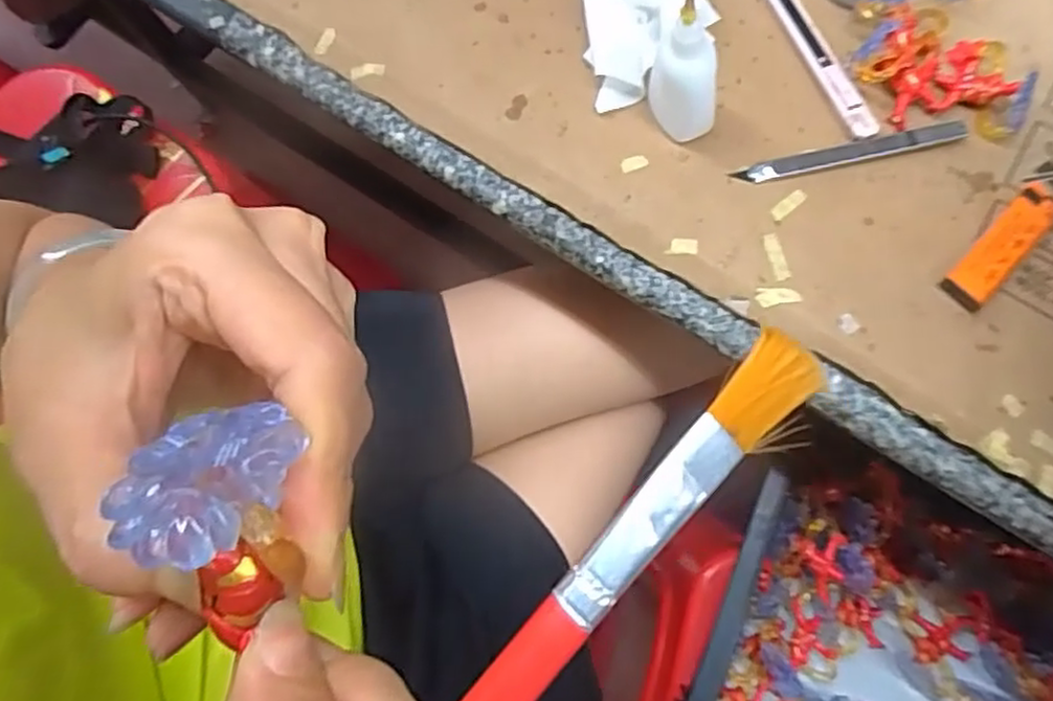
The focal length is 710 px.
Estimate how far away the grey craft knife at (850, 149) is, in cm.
39.3
